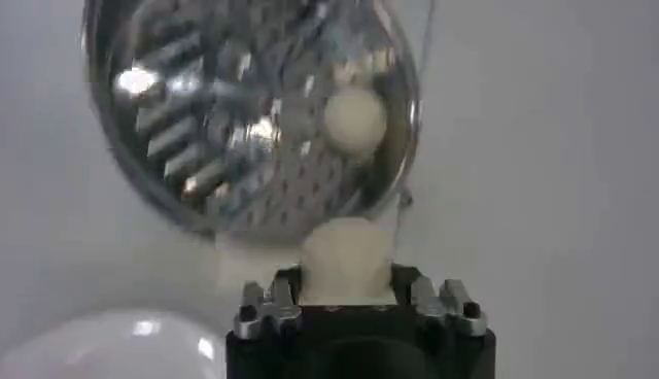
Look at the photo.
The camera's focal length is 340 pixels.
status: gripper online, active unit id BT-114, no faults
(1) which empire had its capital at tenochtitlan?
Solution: the aztec empire
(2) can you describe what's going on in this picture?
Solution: a black gripper is at the bottom edge, with a pale rounded object at its jaws. beyond it is a shiny round pan or tray with holes and another pale round object in it, and part of a glossy white dish shows in the lower left. it's all on a plain light grey surface and the picture is a bit blurry.
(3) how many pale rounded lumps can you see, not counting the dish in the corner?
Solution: there are two of them.
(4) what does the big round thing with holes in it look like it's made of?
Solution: it looks like it's made of shiny metal.
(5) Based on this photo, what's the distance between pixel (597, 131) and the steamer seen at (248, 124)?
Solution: 95.1 centimeters
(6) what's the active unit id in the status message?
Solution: BT-114
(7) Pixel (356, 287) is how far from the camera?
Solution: 17.3 centimeters
